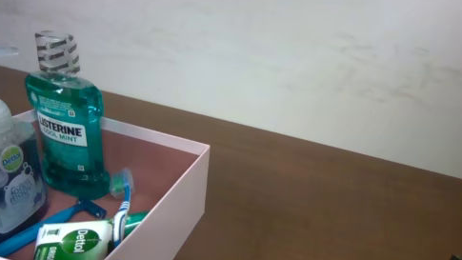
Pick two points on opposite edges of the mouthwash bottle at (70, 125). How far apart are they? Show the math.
Real size ≈ 17.6 cm
Edge pixels: (51, 32), (86, 199)
Size in pixels = √((86 - 51)² + (199 - 32)²) = 171 px
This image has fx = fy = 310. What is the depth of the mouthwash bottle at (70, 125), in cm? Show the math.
Depth = focal length · real size / size in pixels = 310 · 17.6 / 171 = 31.9 cm
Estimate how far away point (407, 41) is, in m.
0.52
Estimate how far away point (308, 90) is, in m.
0.58
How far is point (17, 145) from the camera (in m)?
0.27
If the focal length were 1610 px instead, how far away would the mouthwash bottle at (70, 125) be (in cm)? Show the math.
Depth = focal length · real size / size in pixels = 1610 · 17.6 / 171 = 165.7 cm
